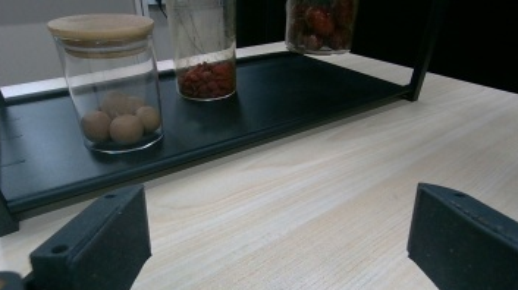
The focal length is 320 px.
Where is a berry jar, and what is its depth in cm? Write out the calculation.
Pixel: (319, 18)
Edge pixels: (286, 27), (352, 27)
Size in pixels = 352 - 286 = 66 px
Real size ≈ 6.0 cm
Depth = focal length * real size / size in pixels = 320 * 6.0 / 66 = 29.1 cm
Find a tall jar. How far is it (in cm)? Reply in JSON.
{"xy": [103, 40], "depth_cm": 19.4}
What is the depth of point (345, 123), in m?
0.308
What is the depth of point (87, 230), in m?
0.071
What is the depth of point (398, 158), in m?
0.253
